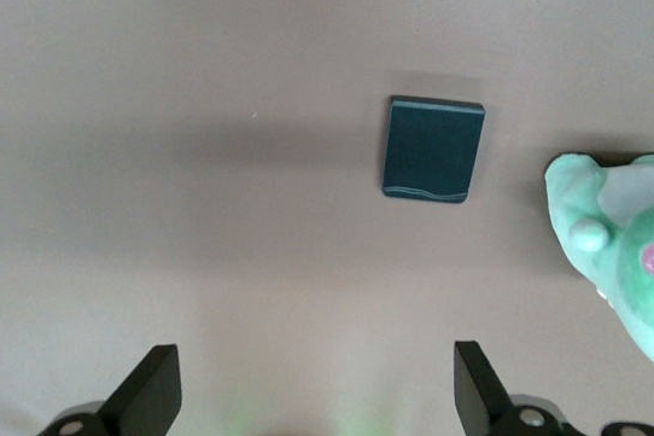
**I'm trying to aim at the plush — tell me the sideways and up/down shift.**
right: 7.0 inches; up: 0.9 inches

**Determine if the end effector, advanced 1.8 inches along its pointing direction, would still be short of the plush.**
yes

